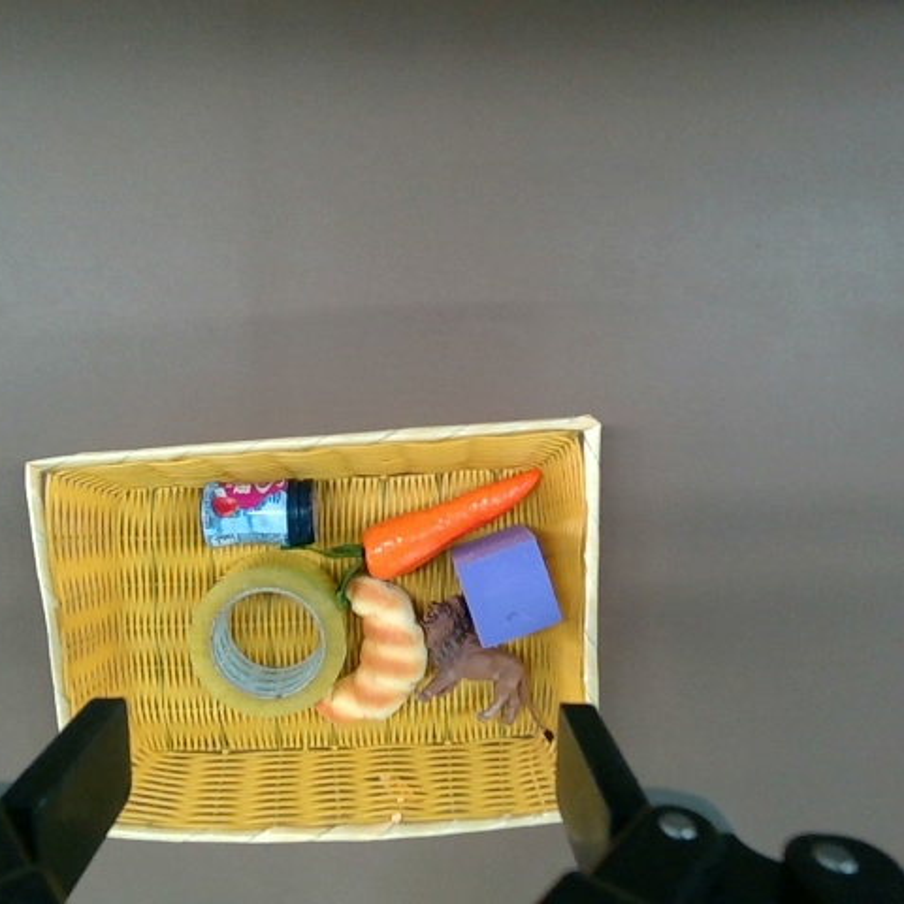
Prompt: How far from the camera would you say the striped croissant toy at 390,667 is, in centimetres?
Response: It's roughly 53.6 cm from the lens.

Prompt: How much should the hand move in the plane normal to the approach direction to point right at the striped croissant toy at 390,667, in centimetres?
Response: The gripper should go 0.9 cm right and 13.9 cm down.

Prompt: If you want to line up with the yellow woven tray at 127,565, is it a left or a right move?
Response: I'd say left.

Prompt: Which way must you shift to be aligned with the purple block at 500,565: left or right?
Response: My answer: right.

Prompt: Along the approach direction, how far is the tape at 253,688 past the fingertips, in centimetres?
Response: 35.5 cm.

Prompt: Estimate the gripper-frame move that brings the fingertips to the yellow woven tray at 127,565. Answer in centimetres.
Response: Measured from the fingertips in the end effector's frame, the yellow woven tray at 127,565 lies 19.5 cm left, 7.2 cm down and 39.5 cm forward.

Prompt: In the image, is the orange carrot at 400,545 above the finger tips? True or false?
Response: True.

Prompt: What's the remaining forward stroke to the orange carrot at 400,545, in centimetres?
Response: Around 35.9 cm forward.

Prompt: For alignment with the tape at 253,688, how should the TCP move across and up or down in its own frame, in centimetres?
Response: To center the tape at 253,688 on the tool axis, the gripper moves 9.2 cm left and 15.4 cm down.

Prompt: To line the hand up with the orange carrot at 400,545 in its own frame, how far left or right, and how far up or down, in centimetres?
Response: Aligning the claw with the orange carrot at 400,545 in gripper coordinates takes 1.6 cm right and 4.7 cm down.

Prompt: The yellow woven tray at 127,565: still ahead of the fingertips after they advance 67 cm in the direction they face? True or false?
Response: False

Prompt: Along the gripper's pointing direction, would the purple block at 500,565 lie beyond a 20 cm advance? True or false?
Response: True

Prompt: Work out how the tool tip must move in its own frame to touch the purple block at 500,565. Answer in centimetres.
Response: Using the gripper's own axes, the move from the fingertips to the purple block at 500,565 is 8.4 cm right, 5.6 cm down and 33.4 cm forward.

